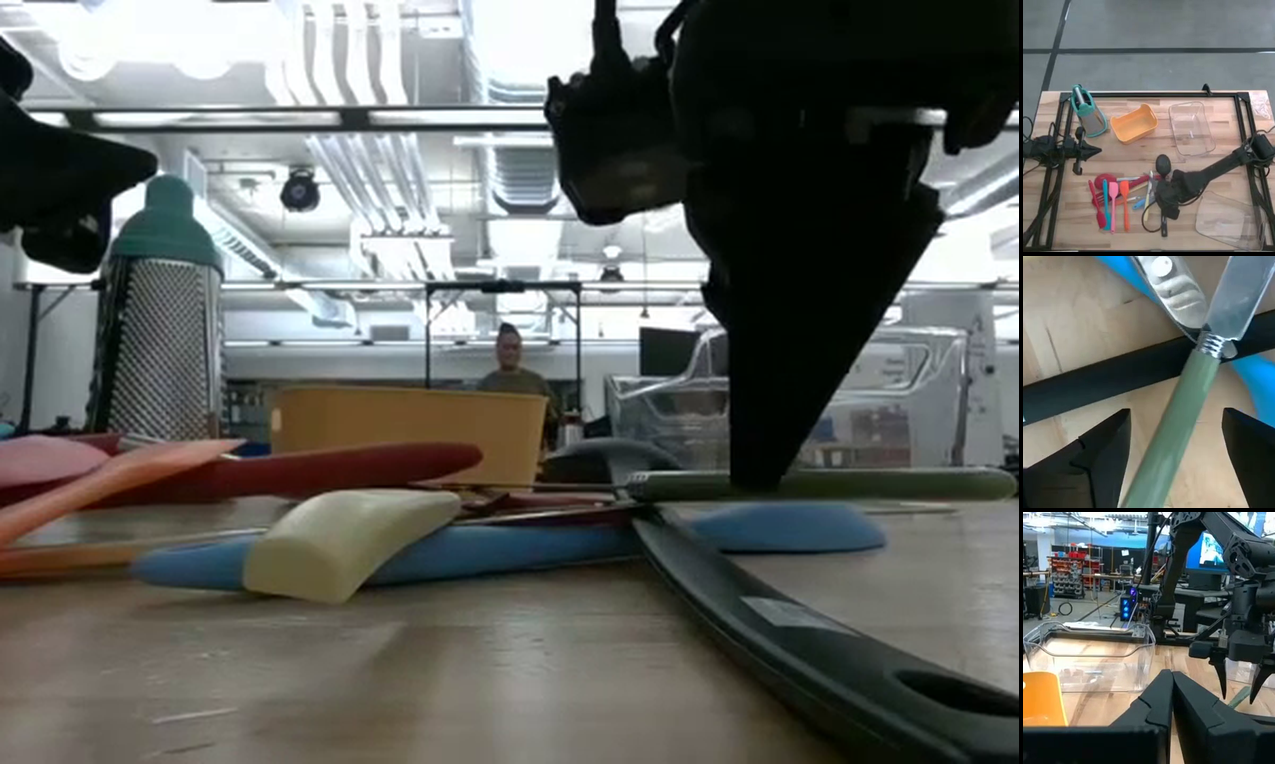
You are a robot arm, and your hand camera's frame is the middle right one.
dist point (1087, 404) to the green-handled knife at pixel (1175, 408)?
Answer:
Around 5 cm.
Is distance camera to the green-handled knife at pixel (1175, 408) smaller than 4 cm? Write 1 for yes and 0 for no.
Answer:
0
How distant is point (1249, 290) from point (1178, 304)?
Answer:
Roughly 3 cm in a straight line.
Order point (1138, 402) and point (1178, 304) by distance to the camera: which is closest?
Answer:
Closer: point (1178, 304)
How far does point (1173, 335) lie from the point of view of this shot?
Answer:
I'd say 13 cm.
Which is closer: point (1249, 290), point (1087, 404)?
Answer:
Point (1249, 290) is nearer the lens.
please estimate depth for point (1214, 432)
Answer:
13 cm from the camera.
